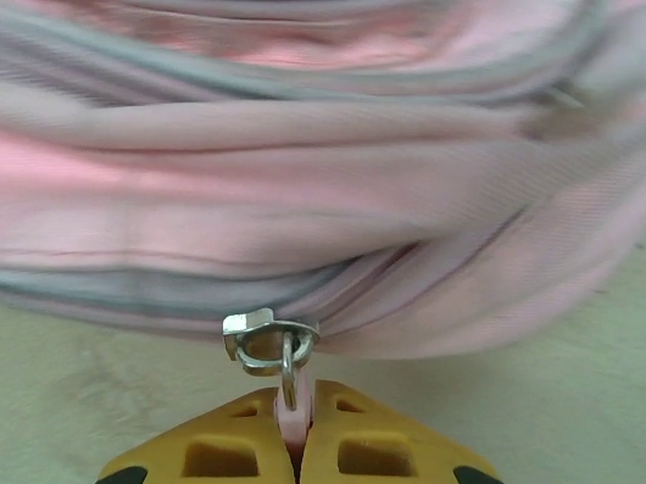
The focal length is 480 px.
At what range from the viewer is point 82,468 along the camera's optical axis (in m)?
0.138

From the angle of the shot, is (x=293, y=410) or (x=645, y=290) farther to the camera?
(x=645, y=290)

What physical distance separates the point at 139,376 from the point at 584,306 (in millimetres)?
160

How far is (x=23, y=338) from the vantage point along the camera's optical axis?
159mm

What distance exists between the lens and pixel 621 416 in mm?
156

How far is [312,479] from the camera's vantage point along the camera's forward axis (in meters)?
0.061

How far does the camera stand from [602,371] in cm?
16.4

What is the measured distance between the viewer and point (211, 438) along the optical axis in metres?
0.071

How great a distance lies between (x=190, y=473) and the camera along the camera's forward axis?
0.215 ft

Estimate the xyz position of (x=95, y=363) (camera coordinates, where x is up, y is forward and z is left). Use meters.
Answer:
(-0.041, 0.155, 0.076)

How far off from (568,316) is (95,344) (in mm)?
168

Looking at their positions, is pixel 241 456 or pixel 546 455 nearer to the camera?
pixel 241 456

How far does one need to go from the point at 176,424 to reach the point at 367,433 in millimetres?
94

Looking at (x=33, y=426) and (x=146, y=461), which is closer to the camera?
(x=146, y=461)

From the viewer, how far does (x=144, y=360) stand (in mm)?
157

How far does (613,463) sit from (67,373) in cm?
17.5

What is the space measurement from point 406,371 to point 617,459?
0.068 meters

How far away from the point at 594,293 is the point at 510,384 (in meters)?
0.053

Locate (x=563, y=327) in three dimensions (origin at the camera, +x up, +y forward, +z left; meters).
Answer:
(-0.031, 0.173, -0.086)

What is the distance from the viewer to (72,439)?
0.467 feet

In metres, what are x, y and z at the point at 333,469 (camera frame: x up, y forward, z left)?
(-0.031, 0.064, -0.001)
